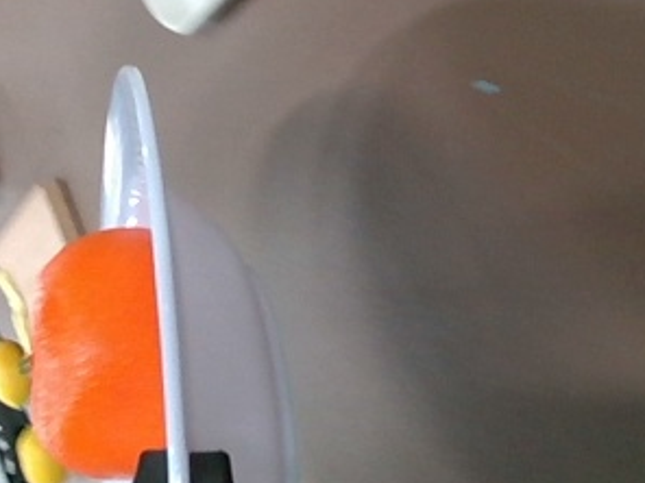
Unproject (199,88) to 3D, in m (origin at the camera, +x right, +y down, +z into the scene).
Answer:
(-0.059, -0.073, 0.395)

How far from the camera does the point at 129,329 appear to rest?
19.5cm

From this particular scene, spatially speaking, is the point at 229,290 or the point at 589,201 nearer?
the point at 229,290

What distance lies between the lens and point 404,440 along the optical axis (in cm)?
34.0

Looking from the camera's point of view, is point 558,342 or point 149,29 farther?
point 149,29

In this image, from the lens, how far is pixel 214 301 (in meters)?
0.183

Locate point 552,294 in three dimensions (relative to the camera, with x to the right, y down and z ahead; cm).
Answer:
(6.5, 1.5, 25.0)

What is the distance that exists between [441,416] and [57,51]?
0.379m

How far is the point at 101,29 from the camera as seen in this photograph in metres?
0.476

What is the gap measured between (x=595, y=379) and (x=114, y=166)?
0.541ft

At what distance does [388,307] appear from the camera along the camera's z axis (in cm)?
32.1

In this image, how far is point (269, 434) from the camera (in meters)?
0.180

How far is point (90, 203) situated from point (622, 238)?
45.0 centimetres

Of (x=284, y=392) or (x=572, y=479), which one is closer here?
(x=284, y=392)

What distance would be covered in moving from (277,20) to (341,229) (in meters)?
0.085

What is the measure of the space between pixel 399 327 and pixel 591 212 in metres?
0.107

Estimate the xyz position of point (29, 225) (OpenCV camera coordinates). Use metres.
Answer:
(-0.260, -0.014, 0.728)

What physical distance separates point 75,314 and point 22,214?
57.2cm

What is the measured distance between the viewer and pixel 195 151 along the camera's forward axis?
1.386 feet

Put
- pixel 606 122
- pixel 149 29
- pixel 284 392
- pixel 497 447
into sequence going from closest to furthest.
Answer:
1. pixel 284 392
2. pixel 606 122
3. pixel 497 447
4. pixel 149 29

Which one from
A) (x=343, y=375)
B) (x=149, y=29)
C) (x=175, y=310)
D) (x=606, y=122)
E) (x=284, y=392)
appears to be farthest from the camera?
(x=149, y=29)

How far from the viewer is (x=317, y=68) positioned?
0.310 metres

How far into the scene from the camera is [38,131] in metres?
0.662
